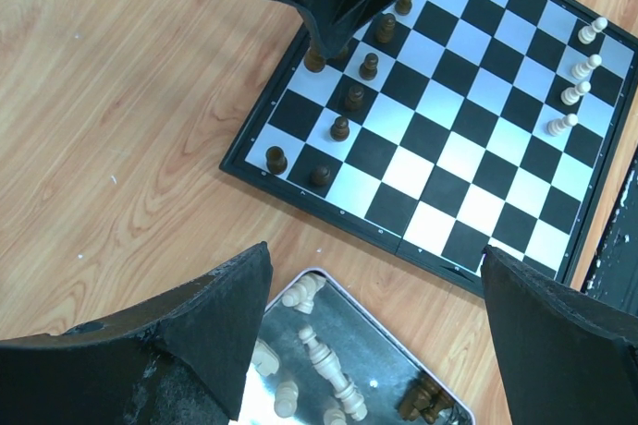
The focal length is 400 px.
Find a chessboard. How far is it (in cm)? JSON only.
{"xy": [436, 138], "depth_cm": 35.5}
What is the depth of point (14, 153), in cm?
30.8
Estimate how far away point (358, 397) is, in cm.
30.7
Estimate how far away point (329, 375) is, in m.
0.305
